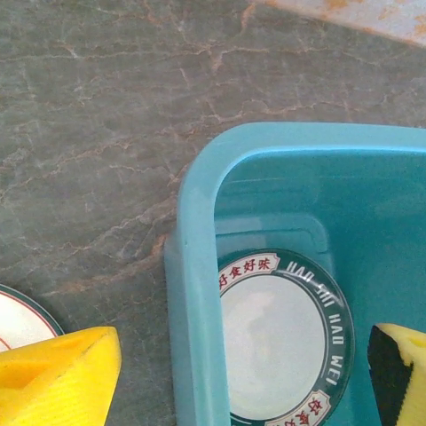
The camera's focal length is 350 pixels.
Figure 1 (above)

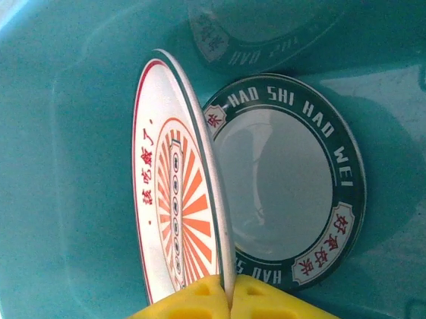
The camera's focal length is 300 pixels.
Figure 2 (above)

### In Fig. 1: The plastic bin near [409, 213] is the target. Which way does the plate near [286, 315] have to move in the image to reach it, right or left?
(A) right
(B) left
A

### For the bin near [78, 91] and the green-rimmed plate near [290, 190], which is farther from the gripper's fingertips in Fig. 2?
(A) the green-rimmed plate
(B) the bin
B

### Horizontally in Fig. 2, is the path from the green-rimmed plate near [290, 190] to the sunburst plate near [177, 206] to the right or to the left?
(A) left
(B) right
A

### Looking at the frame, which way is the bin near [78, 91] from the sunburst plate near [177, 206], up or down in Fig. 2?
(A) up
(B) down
A

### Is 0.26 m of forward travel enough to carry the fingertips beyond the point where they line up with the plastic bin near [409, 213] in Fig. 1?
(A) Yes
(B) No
A

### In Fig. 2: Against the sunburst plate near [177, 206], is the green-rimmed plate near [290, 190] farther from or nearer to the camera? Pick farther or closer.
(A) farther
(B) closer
A

